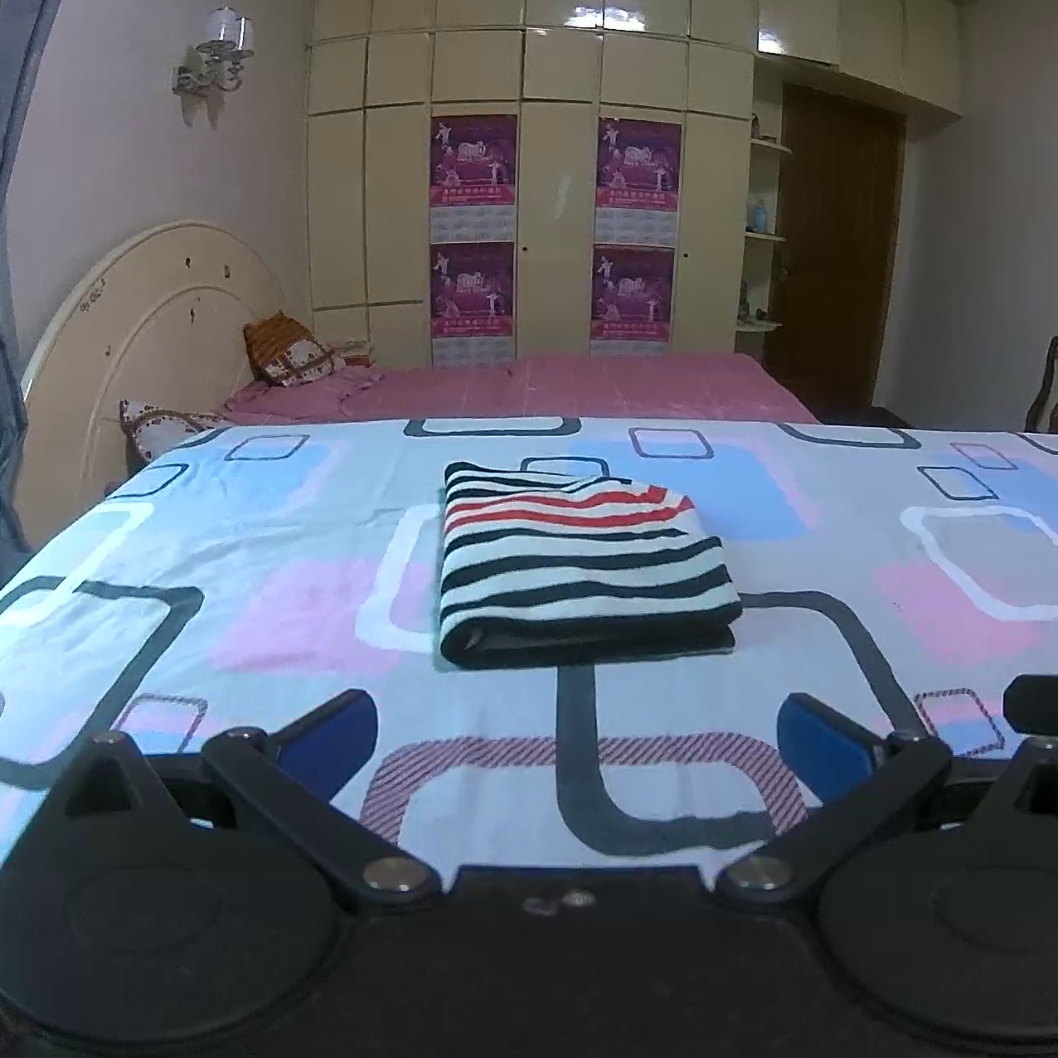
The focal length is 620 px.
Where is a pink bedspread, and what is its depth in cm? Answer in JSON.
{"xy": [595, 386], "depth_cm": 188.6}
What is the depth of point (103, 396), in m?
1.034
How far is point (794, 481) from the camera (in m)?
0.730
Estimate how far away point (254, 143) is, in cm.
166.1
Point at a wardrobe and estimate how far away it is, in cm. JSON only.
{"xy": [529, 196], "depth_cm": 245.1}
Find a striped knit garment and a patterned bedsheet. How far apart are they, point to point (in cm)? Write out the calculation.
Striped knit garment: pixel (579, 560), depth ≈ 44.0 cm
Patterned bedsheet: pixel (280, 519), depth ≈ 56.2 cm
Difference across the image ≈ 30.1 cm
Depth difference = 56.2 - 44.0 = 12.2 cm
Straight-line distance = sqrt(difference across the image^2 + depth difference^2) = sqrt(30.1^2 + 12.2^2) = 32.5 cm
